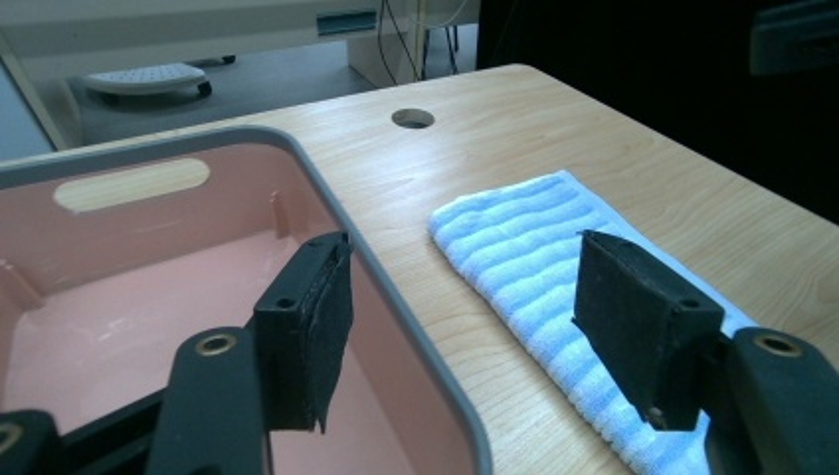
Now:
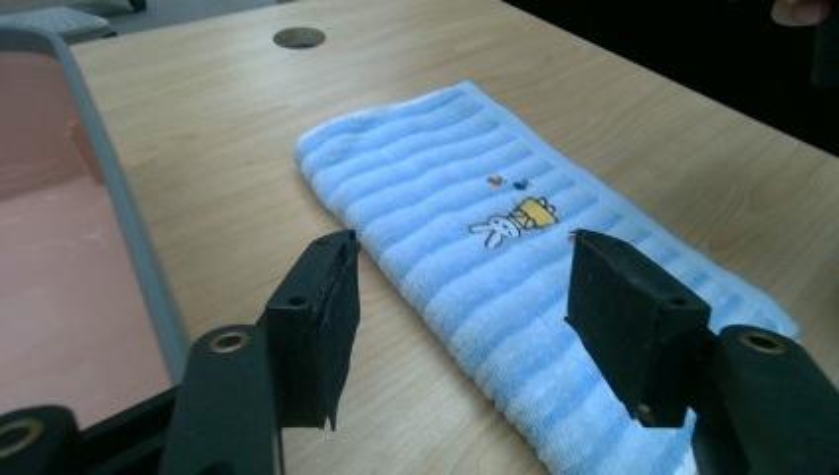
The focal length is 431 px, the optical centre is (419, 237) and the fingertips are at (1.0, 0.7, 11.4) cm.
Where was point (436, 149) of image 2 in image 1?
[543, 228]
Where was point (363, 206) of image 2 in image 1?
[492, 274]
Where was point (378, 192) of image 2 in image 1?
[503, 263]
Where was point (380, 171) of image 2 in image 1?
[502, 244]
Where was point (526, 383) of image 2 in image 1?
[609, 403]
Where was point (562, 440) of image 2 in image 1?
[639, 444]
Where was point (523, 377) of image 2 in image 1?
[606, 398]
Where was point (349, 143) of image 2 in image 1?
[474, 219]
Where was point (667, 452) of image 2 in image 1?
out of view
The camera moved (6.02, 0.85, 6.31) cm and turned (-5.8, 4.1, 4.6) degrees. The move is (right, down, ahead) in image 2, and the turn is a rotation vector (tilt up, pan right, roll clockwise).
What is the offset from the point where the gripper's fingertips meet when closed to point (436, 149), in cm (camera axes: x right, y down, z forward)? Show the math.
Match in image 1: (543, 228)
Lens distortion: small
Corrected for the turn = (543, 228) rotated by (5.8, -4.1, -4.6) degrees = (508, 176)
Disparity in x = 508 - 436 = 72 px
Pixels from centre = 508 - 419 = 89 px
Depth = (focal length · move right - pixels from centre · move ahead) / disparity = (431 · 6.02 - 89 · 6.31) / 72 = (2594.62 - 561.59) / 72 = 2033.03 / 72 = 28.2 cm
Right of the camera = (x - centre x) · depth / focal length = (436 - 419) · 28.2 / 431 = 1.1 cm
Down from the camera = (y - centre y) · depth / focal length = (149 - 237) · 28.2 / 431 = -5.8 cm
From the fingertips = (right, down, depth) - fingertips = (1.1, -5.8, 28.2) - (1.0, 0.7, 11.4) = (0.1, -6.5, 16.8) cm
Is that point where the fingertips would close? no
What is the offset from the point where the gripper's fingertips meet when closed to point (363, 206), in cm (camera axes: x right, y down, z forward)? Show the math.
Match in image 1: (492, 274)
Lens distortion: small
Corrected for the turn = (492, 274) rotated by (5.8, -4.1, -4.6) degrees = (461, 225)
Disparity in x = 461 - 363 = 98 px
Pixels from centre = 461 - 419 = 42 px
Depth = (focal length · move right - pixels from centre · move ahead) / disparity = (431 · 6.02 - 42 · 6.31) / 98 = (2594.62 - 265.02) / 98 = 2329.6 / 98 = 23.8 cm
Right of the camera = (x - centre x) · depth / focal length = (363 - 419) · 23.8 / 431 = -3.1 cm
Down from the camera = (y - centre y) · depth / focal length = (206 - 237) · 23.8 / 431 = -1.7 cm
From the fingertips = (right, down, depth) - fingertips = (-3.1, -1.7, 23.8) - (1.0, 0.7, 11.4) = (-4.1, -2.4, 12.4) cm
Is that point where the fingertips would close? no
